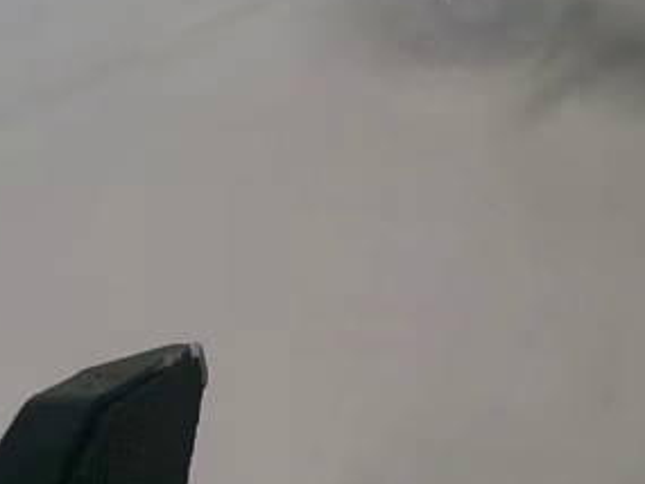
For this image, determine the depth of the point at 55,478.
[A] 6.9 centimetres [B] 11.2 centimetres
[A] 6.9 centimetres
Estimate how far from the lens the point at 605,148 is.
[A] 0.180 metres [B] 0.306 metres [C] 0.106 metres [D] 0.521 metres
[B] 0.306 metres
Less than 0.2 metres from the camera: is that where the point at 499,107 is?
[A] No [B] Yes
[A] No
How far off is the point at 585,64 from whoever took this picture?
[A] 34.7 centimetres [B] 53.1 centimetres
[A] 34.7 centimetres
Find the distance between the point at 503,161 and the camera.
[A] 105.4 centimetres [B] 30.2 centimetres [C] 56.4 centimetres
[B] 30.2 centimetres
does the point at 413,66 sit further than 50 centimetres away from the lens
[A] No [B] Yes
[A] No
